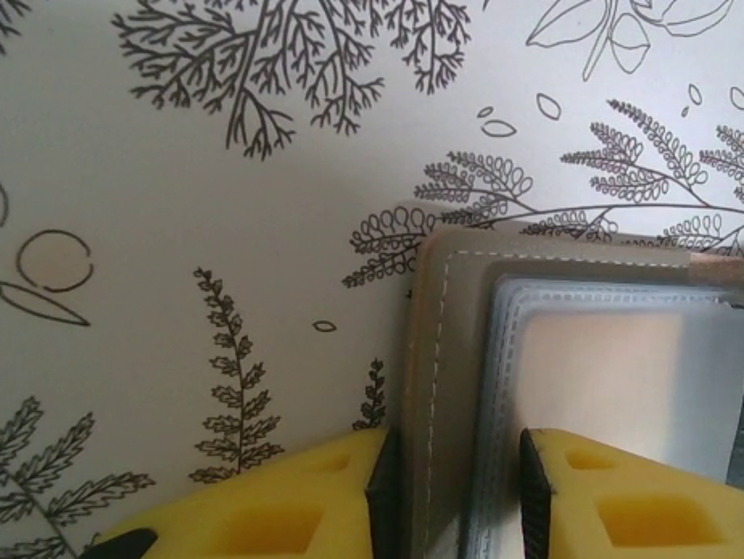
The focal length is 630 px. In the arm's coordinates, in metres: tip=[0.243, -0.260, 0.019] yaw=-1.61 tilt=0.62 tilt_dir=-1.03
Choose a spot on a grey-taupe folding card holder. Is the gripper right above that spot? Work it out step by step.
Grey-taupe folding card holder: at (603, 372)
Where the gripper would land: (458, 457)
Error right in the picture ≈ 0.028 m
Error up in the picture ≈ 0.008 m
Picture right, in the arm's axes = (cos(yaw), sin(yaw)) = (cos(-1.61), sin(-1.61)) = (-0.039, -0.999)
Picture up, in the arm's axes = (-sin(yaw), cos(yaw)) = (0.999, -0.039)
Move = error right · picture right + error up · picture up = 0.028 · (-0.039, -0.999) + 0.008 · (0.999, -0.039) = (0.007, -0.028) m
Target = tip + move = (0.243, -0.260) + (0.007, -0.028) = (0.250, -0.288) m
Length of the move = √(0.007² + (-0.028)²) = 0.029 m
Lined up (within 0.02 m)? 0.029 ≥ 0.02, so no
